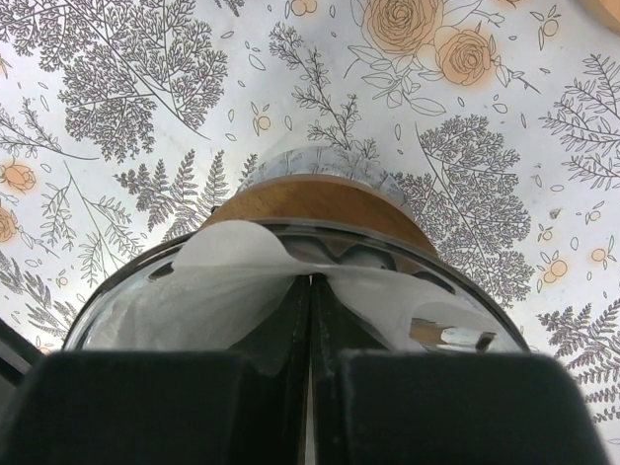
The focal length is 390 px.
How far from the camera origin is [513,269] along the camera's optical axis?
0.24m

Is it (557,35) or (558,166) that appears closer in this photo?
(557,35)

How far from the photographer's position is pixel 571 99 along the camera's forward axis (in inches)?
8.20

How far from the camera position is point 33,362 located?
11.67 inches

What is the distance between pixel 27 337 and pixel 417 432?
342 millimetres

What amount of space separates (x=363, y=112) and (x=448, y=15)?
0.06 m

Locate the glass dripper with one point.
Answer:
[309,196]

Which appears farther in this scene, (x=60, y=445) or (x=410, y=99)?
(x=410, y=99)

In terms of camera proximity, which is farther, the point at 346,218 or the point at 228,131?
the point at 228,131

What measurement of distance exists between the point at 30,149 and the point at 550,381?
0.29m

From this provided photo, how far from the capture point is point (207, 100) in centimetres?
22.1

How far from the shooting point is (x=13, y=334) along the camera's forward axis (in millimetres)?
287

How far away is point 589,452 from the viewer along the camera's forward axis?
2.8cm

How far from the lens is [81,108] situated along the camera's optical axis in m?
0.23

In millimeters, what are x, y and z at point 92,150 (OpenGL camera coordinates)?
(-133, 50, -235)

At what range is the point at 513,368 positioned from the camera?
3.2 centimetres

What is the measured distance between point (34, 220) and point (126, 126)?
94 mm

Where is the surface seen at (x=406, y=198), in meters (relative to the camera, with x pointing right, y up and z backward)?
(0.058, 0.020, -0.232)
